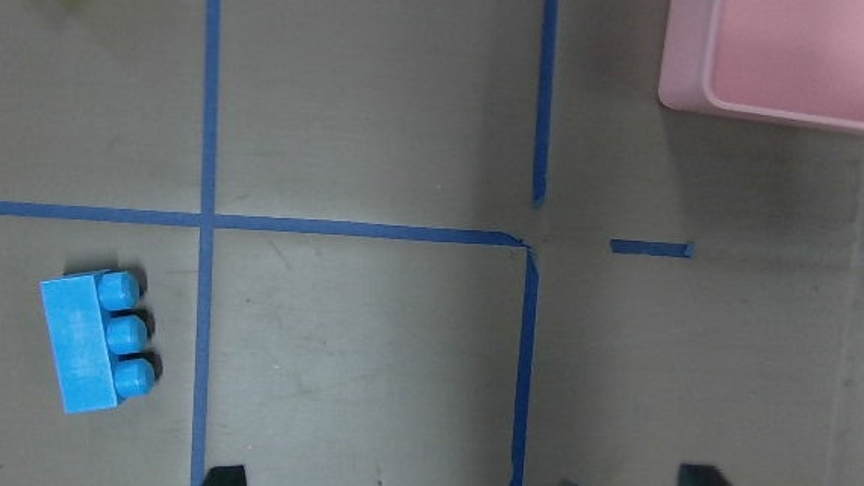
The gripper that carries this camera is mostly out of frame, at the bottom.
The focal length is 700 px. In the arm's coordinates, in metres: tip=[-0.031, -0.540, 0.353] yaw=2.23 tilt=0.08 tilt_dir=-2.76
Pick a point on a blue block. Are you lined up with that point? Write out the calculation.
Blue block: pixel (94, 327)
Where the gripper would land: (423, 282)
Offset right in the image ≈ -0.231 m
Offset up in the image ≈ -0.024 m
Image right, in the arm's axes = (cos(yaw), sin(yaw)) = (cos(2.23), sin(2.23)) = (-0.612, 0.790)
Image up, in the arm's axes = (-sin(yaw), cos(yaw)) = (-0.790, -0.612)
Move = offset right · image right + offset up · image up = -0.231 · (-0.612, 0.790) + (-0.024) · (-0.790, -0.612) = (0.160, -0.168) m
Target = tip + move = (-0.031, -0.540) + (0.160, -0.168) = (0.129, -0.708) m
Length of the move = √(0.160² + (-0.168)²) = 0.232 m
Lined up (within 0.02 m)? 0.232 ≥ 0.02, so no
